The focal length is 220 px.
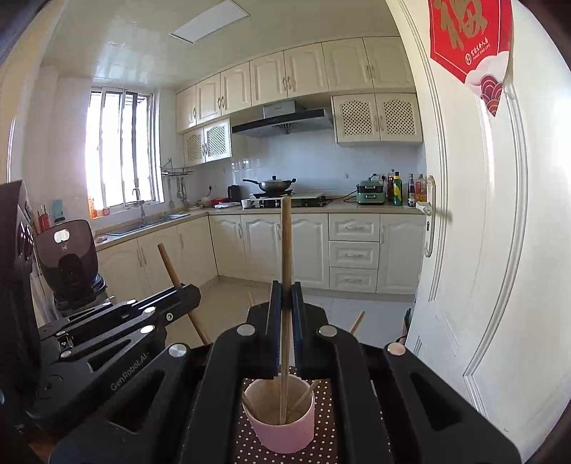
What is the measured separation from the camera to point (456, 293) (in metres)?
0.376

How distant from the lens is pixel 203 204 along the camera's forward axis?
249.9cm

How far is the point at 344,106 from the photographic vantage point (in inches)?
62.35

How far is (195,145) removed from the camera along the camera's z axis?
2264 mm

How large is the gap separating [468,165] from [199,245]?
80.69 inches

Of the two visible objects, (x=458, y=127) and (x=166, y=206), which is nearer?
(x=458, y=127)

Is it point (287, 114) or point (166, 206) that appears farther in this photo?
point (166, 206)

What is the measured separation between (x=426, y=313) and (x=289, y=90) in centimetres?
187.1

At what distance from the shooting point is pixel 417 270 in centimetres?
145.7

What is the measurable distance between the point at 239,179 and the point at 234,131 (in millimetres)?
648

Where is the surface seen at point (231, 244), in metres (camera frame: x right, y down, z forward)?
(-0.500, 0.107, 2.060)

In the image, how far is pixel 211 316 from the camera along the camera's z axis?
1.591 meters

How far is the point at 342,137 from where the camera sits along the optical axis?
167.3 centimetres

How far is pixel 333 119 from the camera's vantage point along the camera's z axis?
165.1 centimetres

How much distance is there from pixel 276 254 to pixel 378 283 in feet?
2.946

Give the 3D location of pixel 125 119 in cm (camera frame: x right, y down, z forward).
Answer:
(-166.6, -118.5, 162.4)

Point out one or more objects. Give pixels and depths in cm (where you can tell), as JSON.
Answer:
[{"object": "lighter wooden chopstick", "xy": [285, 243], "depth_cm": 12.3}, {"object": "pink cup", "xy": [283, 429]}, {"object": "black appliance", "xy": [68, 260]}]
